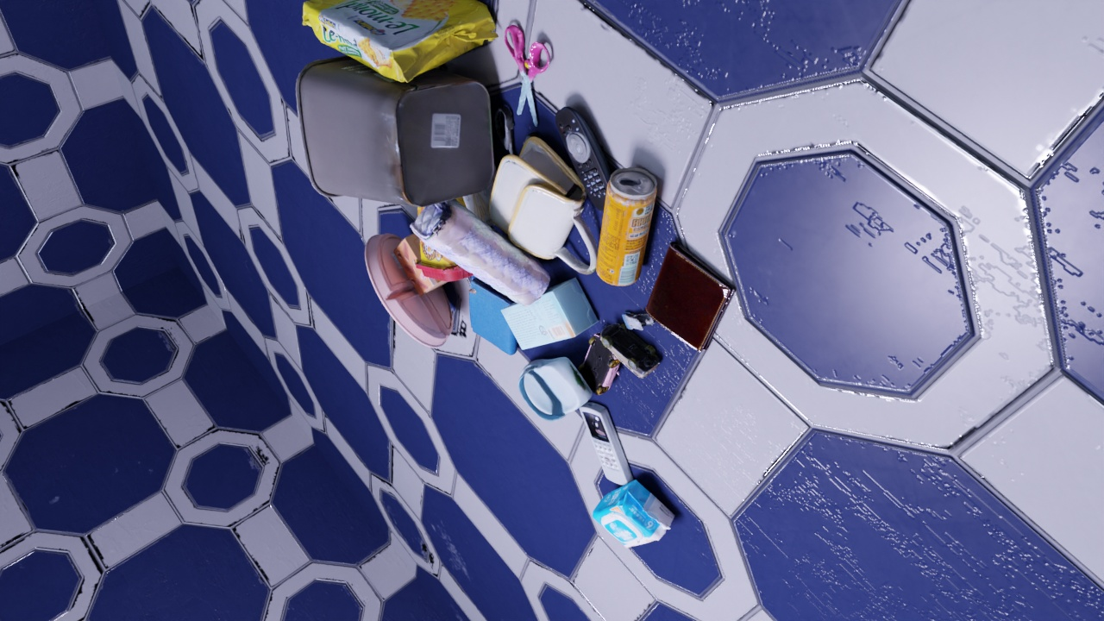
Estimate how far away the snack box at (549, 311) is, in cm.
120.5
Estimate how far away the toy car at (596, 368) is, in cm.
116.5
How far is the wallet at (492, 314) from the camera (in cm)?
135.4
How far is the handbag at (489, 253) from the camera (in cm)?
114.4
